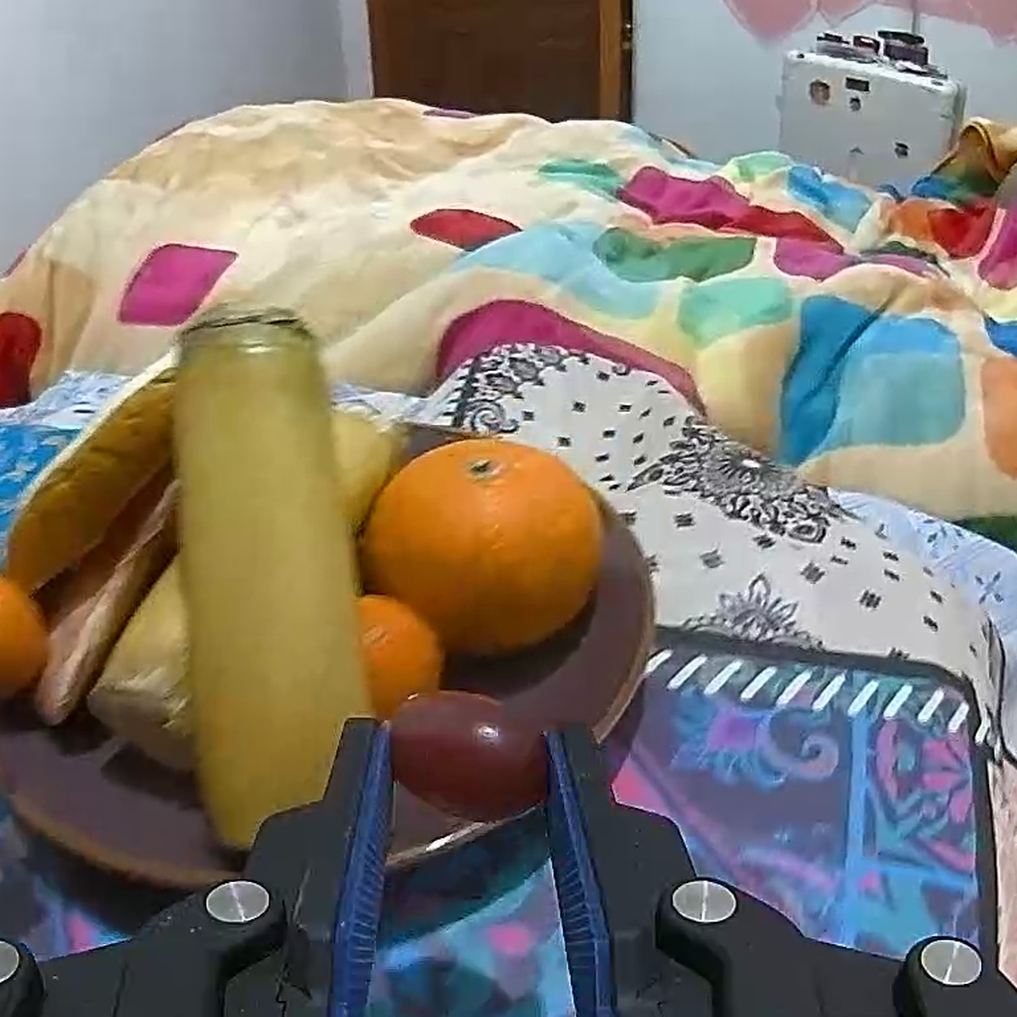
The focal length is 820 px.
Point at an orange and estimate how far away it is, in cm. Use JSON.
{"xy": [485, 535], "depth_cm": 19.7}
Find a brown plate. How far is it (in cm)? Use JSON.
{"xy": [81, 785], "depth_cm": 17.8}
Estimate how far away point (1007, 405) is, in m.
0.40
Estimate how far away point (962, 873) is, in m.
0.16
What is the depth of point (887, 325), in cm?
47.7
